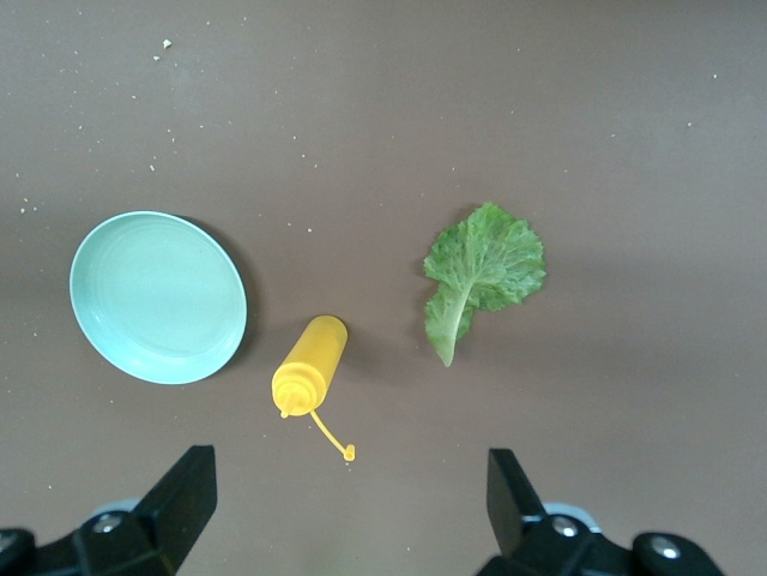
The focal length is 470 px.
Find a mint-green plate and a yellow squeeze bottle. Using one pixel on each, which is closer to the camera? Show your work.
Mint-green plate: pixel (156, 291), depth ≈ 52.2 cm
Yellow squeeze bottle: pixel (302, 378), depth ≈ 38.4 cm
Comparison: 38.4 < 52.2
Answer: yellow squeeze bottle
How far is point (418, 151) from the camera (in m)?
0.47
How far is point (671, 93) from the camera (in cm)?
44.0
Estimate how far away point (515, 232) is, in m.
0.47
